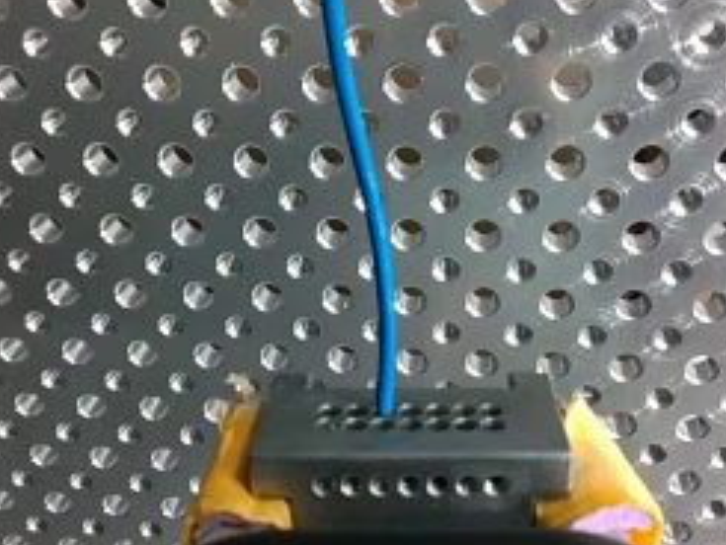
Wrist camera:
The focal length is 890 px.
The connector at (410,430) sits 12 cm from the camera.
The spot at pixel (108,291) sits 26 cm from the camera.
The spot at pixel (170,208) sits 24 cm from the camera.
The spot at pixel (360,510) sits 11 cm from the camera.
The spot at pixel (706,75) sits 21 cm from the camera.
